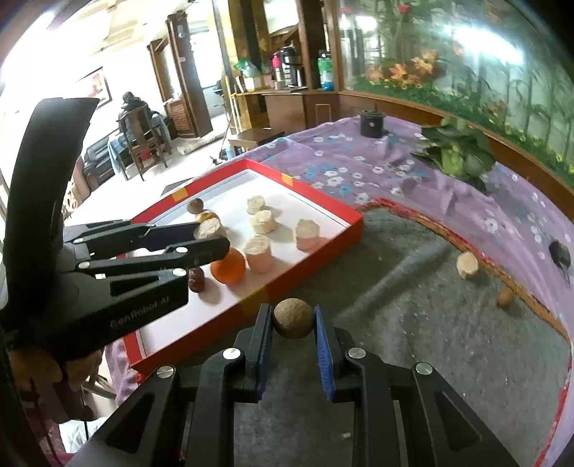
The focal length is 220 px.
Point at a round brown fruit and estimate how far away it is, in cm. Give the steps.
Location: (292, 318)
Endpoints: (293, 298), (293, 339)
Size in the image = 339 - 298 = 41 px
Real size: about 2.1 cm
Distance from the camera = focal length * real size / size in the image = 220 * 2.1 / 41 = 11.3 cm
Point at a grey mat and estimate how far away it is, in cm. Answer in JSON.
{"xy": [431, 323], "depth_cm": 16.1}
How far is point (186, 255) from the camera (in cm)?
12.1
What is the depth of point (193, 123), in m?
2.918
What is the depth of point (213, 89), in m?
3.196
